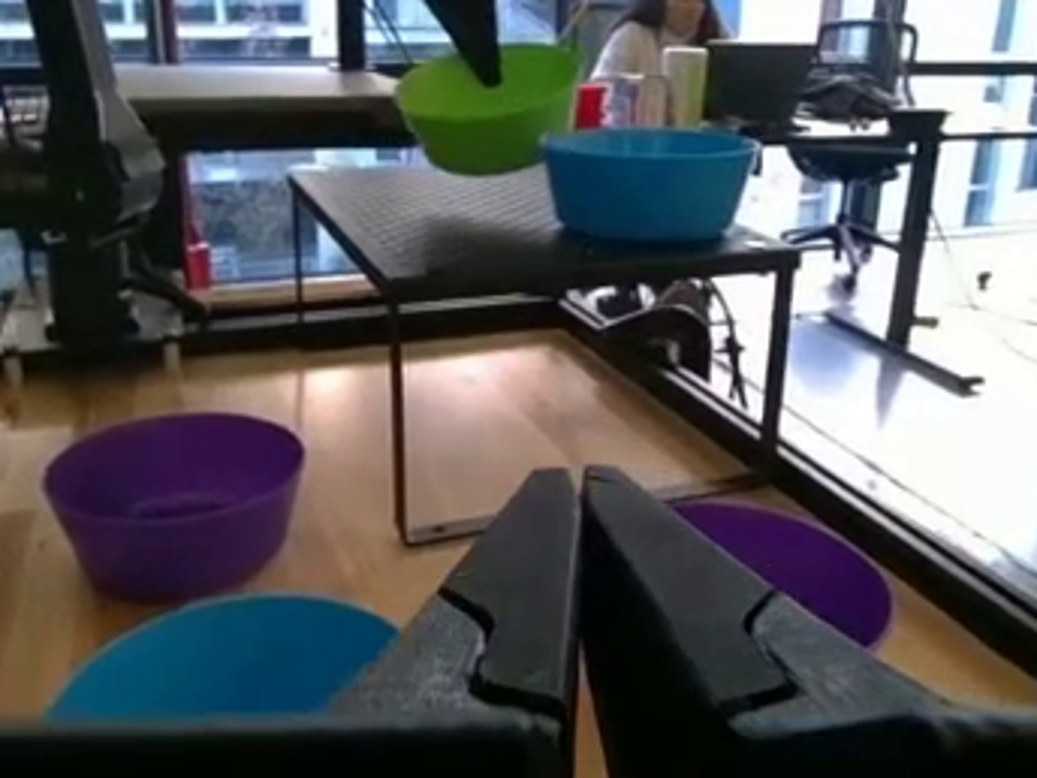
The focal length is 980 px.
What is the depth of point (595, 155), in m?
0.492
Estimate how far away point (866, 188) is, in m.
3.614
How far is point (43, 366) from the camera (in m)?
0.693
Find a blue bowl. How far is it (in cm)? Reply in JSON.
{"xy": [643, 185], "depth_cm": 49.0}
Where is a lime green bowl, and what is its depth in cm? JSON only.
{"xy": [477, 125], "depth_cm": 59.8}
